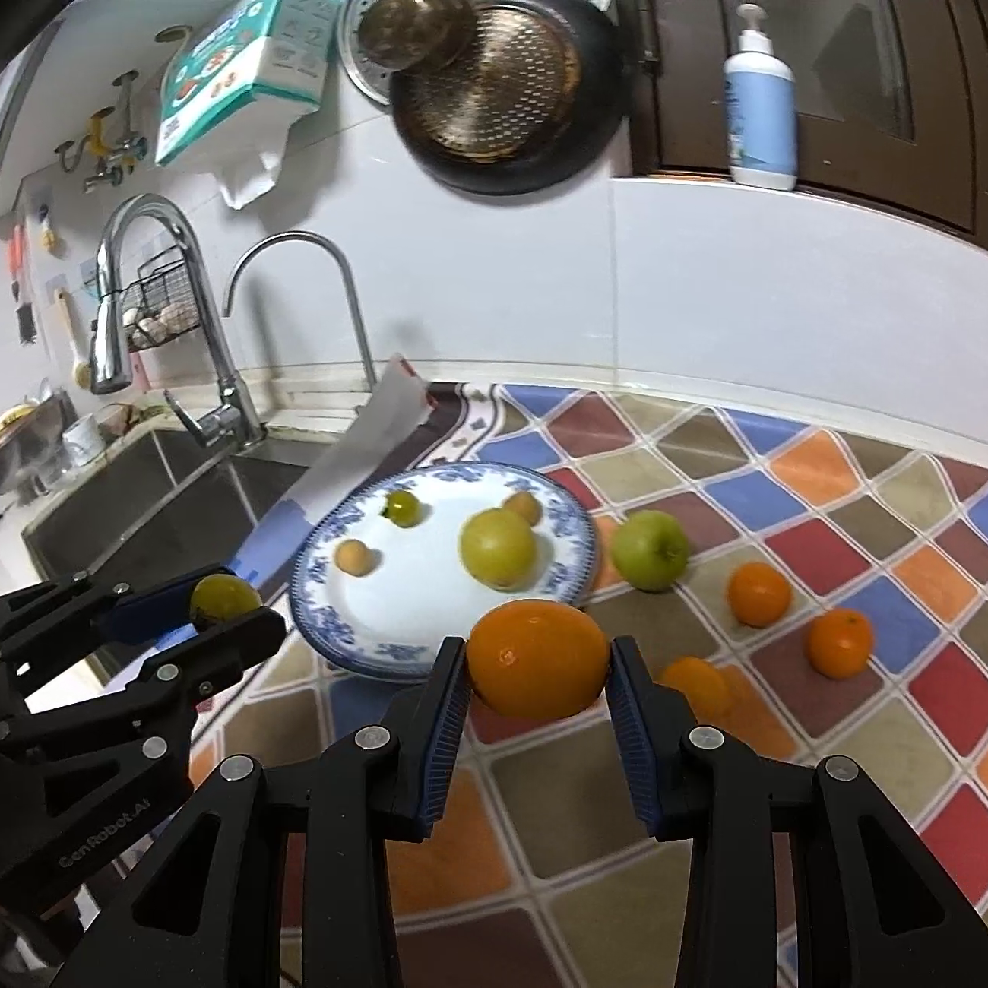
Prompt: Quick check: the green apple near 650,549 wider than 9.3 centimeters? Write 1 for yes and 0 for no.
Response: 0

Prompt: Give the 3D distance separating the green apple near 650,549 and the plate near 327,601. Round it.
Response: In the real scene, the green apple near 650,549 and the plate near 327,601 are separated by 21 centimeters, point to point.

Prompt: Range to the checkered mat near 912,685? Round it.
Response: The checkered mat near 912,685 is at a depth of 21 centimeters.

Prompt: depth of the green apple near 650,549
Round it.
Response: The distance between the lens and the green apple near 650,549 is 27 centimeters.

